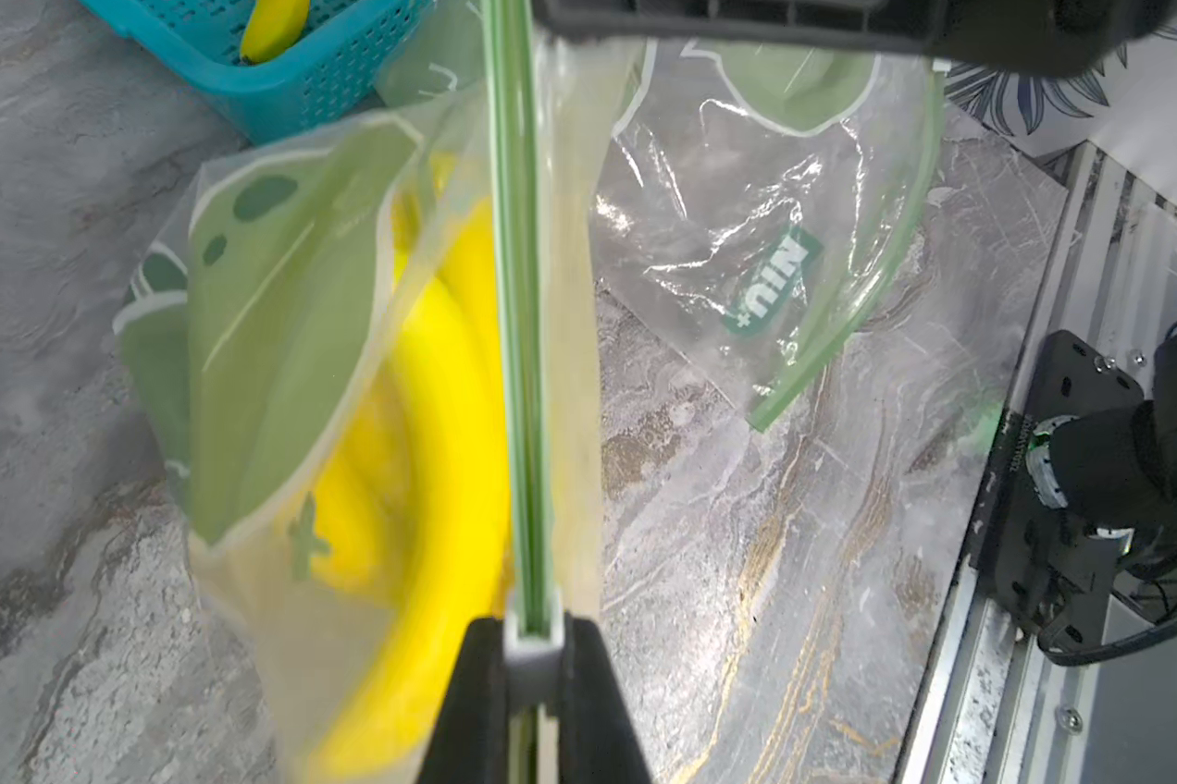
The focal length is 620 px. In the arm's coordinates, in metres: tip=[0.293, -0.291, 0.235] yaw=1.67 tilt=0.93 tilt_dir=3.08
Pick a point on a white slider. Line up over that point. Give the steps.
White slider: at (532, 655)
Going straight down, the gripper lands at: (539, 657)
Error right in the image ~ -0.003 m
Error up in the image ~ 0.000 m
Image right, in the arm's axes = (cos(yaw), sin(yaw)) = (cos(1.67), sin(1.67)) = (-0.099, 0.995)
Image up, in the arm's axes = (-sin(yaw), cos(yaw)) = (-0.995, -0.099)
Move = error right * image right + error up * image up = -0.003 * (-0.099, 0.995) + 0.000 * (-0.995, -0.099) = (0.000, -0.003) m
Goal = tip + move = (0.293, -0.291) + (0.000, -0.003) = (0.293, -0.294) m
Distance to move = sqrt(0.000**2 + (-0.003)**2) = 0.003 m
Lined up already (within 0.02 m)? 0.003 < 0.02, so yes
